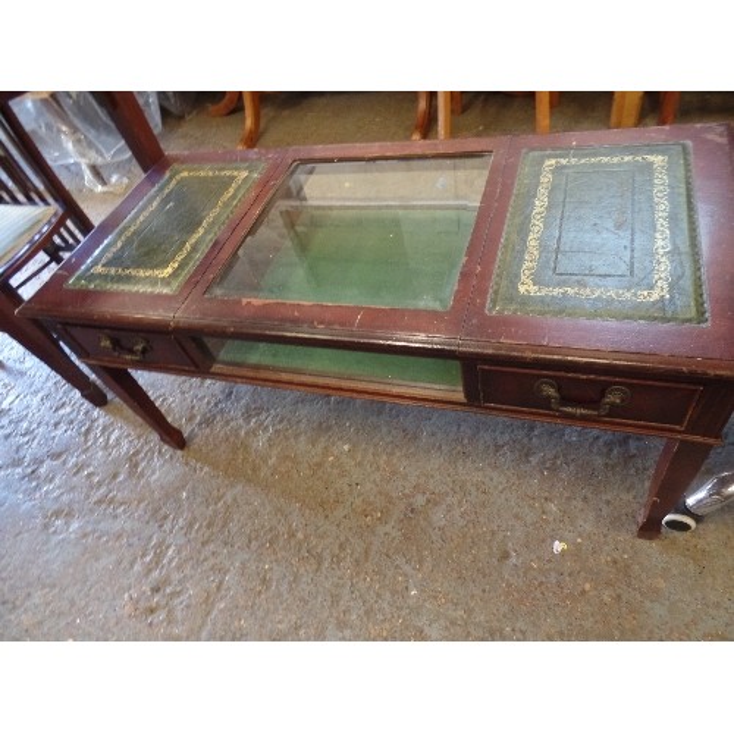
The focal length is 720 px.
Input: what is distance of the glass display top to the camera
In m, please.
Output: The glass display top has a depth from the camera of 1.28 m.
Input: what is distance of the wooden table leg at (670,482) to the camera
In m, please.
Output: The camera sees the wooden table leg at (670,482) at a depth of 1.04 m.
Input: How far does the camera sit from the drawer at (587,395) in m?
Output: From where the picture was taken, the drawer at (587,395) is about 0.94 m away.
Input: What's the distance to the spot at pixel (426,426) from the camera position in m?
Output: The distance between the lens and the spot at pixel (426,426) is 1.41 m.
Input: is the spot at pixel (533,444) closer than 3 m to the camera
(Y/N)
Output: Y.
Input: What's the z-distance of the spot at pixel (0,486) from the camera in m?
Output: Measured from the camera, the spot at pixel (0,486) is 1.50 m away.
